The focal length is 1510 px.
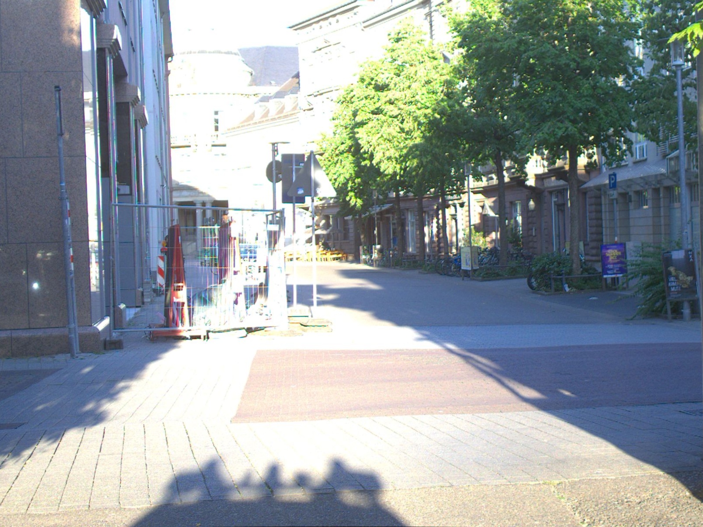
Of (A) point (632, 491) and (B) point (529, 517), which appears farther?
(A) point (632, 491)

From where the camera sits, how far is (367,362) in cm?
1816

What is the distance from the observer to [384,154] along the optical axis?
77705 millimetres

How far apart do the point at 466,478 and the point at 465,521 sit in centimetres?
127

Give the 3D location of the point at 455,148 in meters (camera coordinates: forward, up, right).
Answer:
(56.68, 4.29, 3.92)

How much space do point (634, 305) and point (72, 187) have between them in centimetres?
1596

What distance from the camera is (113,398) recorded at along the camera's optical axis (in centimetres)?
1527

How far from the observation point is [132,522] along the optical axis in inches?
299

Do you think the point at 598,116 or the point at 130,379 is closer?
the point at 130,379

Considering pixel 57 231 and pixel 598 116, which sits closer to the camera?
pixel 57 231

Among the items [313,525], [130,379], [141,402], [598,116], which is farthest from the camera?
[598,116]

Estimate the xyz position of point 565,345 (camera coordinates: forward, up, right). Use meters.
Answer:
(20.66, -1.12, 2.93)

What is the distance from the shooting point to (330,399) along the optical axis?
14321 mm

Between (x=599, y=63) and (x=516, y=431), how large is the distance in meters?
29.9

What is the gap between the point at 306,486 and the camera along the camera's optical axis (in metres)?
8.60

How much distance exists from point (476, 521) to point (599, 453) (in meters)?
2.31

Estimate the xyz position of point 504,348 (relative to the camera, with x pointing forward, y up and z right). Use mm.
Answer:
(20304, -1143, 2052)

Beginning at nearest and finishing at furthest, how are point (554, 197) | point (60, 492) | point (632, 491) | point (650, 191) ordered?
point (632, 491) → point (60, 492) → point (650, 191) → point (554, 197)

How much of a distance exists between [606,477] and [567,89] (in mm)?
35398

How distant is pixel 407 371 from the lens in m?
17.1

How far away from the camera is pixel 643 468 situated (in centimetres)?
890

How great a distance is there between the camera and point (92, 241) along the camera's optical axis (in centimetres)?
2056

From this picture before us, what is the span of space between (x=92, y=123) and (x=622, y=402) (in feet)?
33.0
